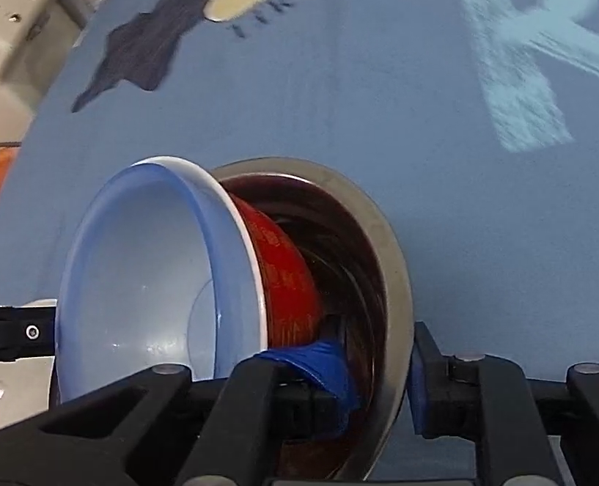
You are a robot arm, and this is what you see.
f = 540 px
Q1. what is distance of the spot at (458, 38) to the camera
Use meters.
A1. 0.310m

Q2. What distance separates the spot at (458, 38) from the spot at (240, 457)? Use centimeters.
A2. 30.6cm

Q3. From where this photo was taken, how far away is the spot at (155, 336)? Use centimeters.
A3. 18.0cm

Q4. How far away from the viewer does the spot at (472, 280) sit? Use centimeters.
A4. 22.8cm

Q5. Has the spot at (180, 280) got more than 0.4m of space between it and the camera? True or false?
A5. False

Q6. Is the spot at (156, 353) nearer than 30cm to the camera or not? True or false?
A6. True

